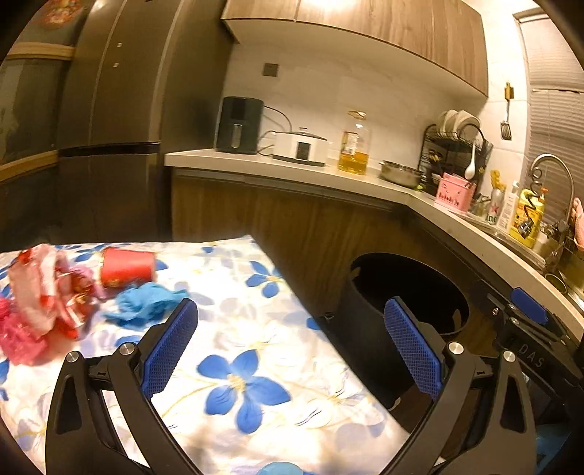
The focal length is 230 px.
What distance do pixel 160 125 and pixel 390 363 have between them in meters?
0.945

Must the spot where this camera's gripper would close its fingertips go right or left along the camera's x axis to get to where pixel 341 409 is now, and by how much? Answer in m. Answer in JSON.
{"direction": "right", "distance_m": 0.057}

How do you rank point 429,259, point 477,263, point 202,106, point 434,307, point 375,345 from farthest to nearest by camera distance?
1. point 202,106
2. point 429,259
3. point 477,263
4. point 434,307
5. point 375,345

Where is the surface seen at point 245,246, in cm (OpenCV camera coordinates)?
(-10.0, 1.5, 49.4)

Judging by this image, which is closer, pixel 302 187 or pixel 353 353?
pixel 353 353

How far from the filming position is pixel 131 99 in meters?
0.546

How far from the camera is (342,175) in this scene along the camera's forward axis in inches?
32.87

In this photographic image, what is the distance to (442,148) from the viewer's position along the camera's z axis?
3.790 feet

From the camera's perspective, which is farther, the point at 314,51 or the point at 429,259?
the point at 314,51

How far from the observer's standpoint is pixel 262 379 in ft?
0.703

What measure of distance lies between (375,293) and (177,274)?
378 mm

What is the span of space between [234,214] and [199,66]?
0.734m

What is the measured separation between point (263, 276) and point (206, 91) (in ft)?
3.438

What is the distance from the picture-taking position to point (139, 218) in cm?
73.7

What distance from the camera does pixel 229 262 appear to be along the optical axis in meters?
0.421

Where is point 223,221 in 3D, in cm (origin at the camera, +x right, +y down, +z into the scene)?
(-27.0, -7.0, 87.7)

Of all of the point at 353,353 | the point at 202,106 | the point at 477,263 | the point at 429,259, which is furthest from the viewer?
the point at 202,106

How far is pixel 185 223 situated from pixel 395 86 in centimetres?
143.3

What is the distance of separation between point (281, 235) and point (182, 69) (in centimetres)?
81.6

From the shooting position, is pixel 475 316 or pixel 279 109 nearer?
pixel 475 316

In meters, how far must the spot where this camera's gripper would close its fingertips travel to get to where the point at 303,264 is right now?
0.817

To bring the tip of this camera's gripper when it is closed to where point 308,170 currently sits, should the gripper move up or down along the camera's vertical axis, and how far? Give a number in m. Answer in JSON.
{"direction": "up", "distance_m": 0.284}

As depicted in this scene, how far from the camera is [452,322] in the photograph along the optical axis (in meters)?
0.302

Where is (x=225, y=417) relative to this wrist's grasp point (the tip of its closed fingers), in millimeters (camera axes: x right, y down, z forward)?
(-62, 136, 29)

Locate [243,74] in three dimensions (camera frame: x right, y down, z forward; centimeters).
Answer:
(-28.6, -99.5, 108.1)

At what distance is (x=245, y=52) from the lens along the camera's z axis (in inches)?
40.02

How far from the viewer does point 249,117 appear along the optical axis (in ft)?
3.302
